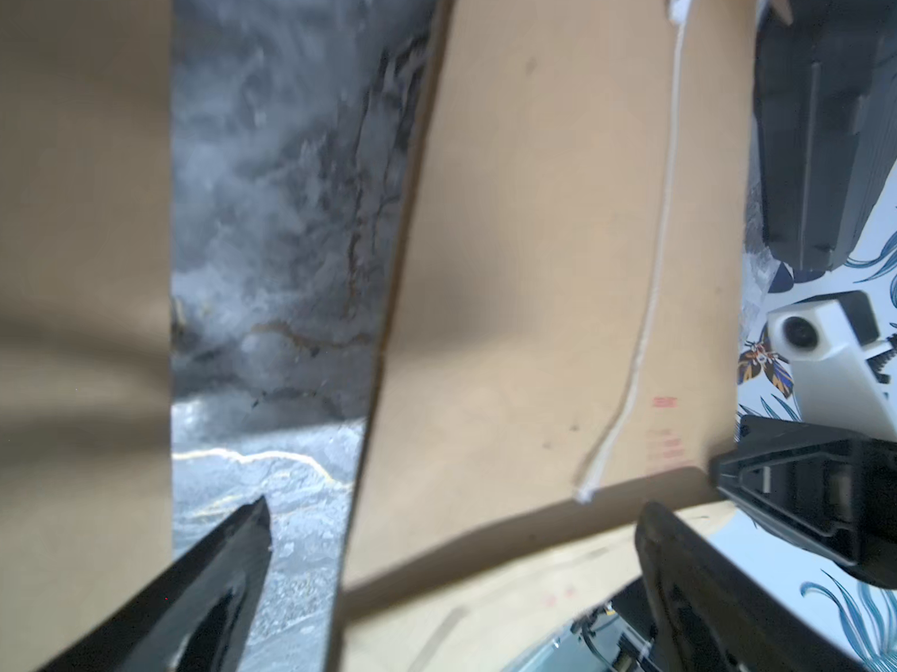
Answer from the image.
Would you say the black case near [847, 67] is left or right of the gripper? right
